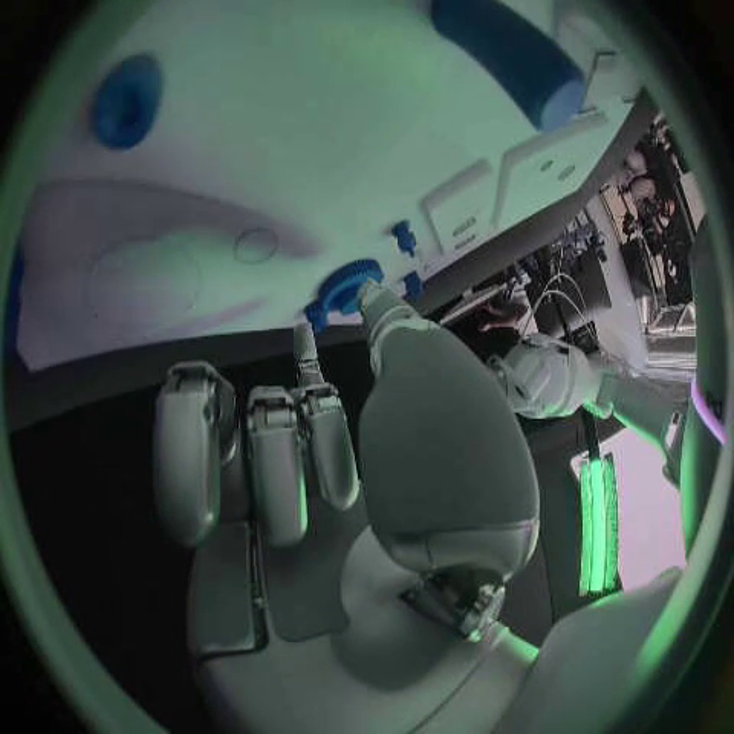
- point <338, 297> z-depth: 174 mm
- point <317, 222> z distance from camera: 99 mm
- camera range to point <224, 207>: 61 mm
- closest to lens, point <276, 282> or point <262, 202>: point <262, 202>
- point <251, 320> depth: 158 mm
